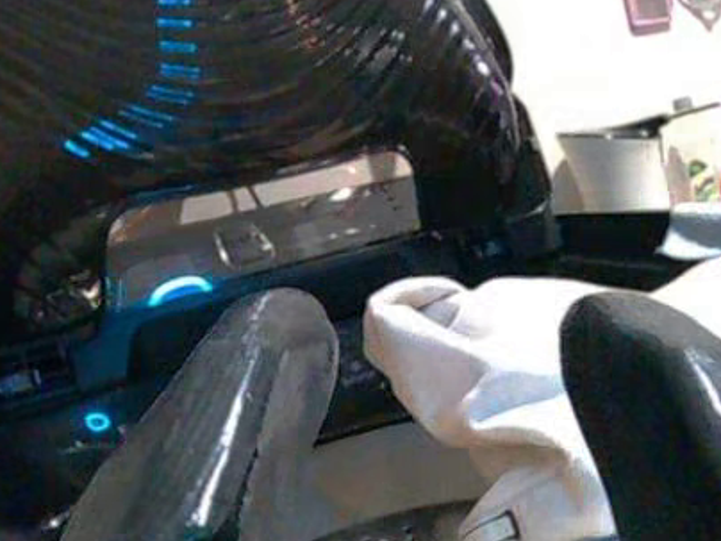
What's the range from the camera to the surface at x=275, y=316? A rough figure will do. 9cm.
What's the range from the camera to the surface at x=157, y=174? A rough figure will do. 51cm.
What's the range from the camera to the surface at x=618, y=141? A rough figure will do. 97cm.
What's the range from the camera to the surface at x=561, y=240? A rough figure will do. 65cm.
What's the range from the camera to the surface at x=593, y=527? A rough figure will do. 20cm.
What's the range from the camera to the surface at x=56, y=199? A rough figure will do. 50cm.
